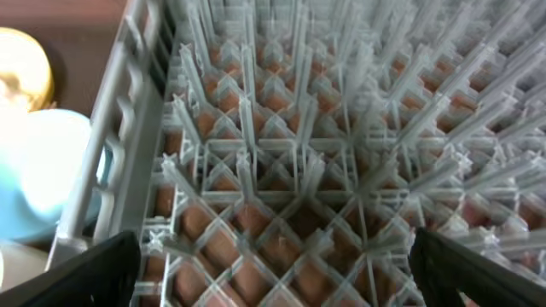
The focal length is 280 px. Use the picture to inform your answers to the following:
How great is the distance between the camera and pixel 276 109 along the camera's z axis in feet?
1.054

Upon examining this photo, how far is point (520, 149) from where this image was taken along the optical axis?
289 mm

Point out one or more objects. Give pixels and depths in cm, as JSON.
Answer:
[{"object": "blue bowl", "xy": [43, 170], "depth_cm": 28.1}]

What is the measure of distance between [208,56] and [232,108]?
68 millimetres

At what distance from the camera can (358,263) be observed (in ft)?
0.815

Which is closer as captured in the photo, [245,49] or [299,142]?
[245,49]

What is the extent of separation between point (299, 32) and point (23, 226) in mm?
317

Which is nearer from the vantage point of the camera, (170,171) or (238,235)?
(170,171)

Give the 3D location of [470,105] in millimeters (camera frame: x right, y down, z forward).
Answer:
(237, -56, 325)

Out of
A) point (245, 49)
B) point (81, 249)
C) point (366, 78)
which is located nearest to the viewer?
point (81, 249)

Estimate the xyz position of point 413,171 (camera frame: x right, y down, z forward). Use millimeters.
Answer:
(148, 20, 285)

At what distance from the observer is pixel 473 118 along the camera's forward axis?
0.260m

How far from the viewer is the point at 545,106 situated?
31.4 centimetres

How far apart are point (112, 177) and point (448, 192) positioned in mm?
307

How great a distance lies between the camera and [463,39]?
0.356 m

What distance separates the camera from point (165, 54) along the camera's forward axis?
324 millimetres

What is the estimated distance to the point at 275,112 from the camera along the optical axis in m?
0.319

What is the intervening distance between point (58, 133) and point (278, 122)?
222 mm
